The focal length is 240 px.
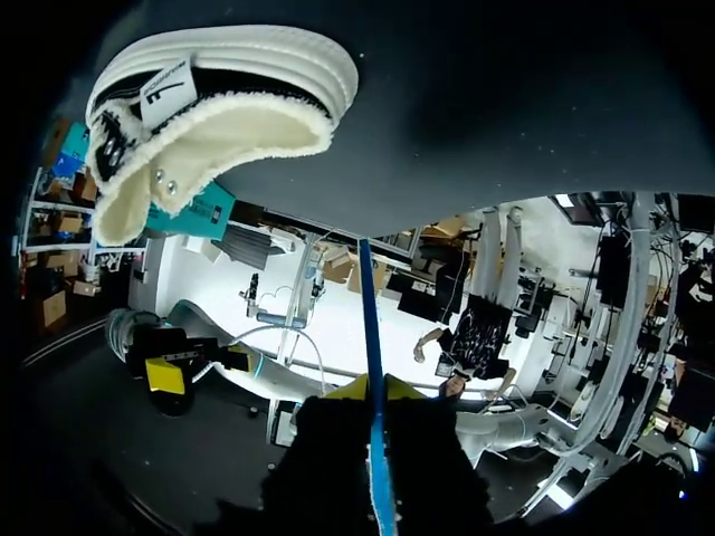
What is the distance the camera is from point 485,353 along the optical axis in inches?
63.81

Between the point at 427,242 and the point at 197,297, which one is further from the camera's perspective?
the point at 197,297

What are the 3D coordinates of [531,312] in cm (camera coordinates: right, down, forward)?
(230.9, 39.0, 286.2)

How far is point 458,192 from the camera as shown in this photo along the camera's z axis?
0.709 ft

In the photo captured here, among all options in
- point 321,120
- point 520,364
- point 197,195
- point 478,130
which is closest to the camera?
point 321,120

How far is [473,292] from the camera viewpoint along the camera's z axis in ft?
5.93

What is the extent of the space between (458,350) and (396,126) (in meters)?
1.86

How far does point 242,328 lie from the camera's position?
3.15 m

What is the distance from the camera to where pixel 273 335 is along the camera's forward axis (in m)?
3.07

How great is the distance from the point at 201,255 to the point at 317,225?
277.0cm

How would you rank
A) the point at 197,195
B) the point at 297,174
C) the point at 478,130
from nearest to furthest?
the point at 478,130 → the point at 297,174 → the point at 197,195

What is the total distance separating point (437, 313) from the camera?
287.1 cm

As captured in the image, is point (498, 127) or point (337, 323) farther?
point (337, 323)

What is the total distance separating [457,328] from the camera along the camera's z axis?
178.2 cm

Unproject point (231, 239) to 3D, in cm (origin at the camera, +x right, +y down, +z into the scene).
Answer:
(-190.3, -61.8, 270.4)

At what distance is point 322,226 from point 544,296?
3.67m

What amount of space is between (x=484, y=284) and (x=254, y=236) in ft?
8.89

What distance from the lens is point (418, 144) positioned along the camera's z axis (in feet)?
0.51

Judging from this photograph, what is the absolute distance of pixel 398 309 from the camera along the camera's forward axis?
10.494 feet

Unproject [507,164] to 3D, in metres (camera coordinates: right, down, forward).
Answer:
(0.098, -0.088, 0.134)

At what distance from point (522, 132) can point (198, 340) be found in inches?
14.13

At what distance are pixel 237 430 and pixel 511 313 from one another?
3584 mm

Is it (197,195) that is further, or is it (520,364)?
(520,364)
